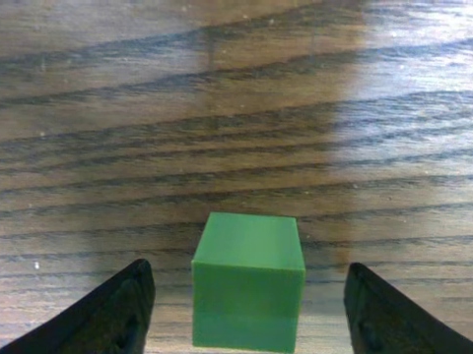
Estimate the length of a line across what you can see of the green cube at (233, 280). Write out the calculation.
True size ≈ 2.5 cm
Opposite edges: (193, 278), (302, 285)
Size in pixels = √((302 - 193)² + (285 - 278)²) = 109 px
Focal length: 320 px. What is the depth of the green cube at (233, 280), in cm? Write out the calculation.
Distance = focal length · true size / size in pixels = 320 · 2.5 / 109 = 7.3 cm
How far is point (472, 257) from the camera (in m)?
0.10
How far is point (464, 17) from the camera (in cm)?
7.9
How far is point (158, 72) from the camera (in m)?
0.09
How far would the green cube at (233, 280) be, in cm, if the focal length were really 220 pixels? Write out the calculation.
Distance = focal length · true size / size in pixels = 220 · 2.5 / 109 = 5.0 cm
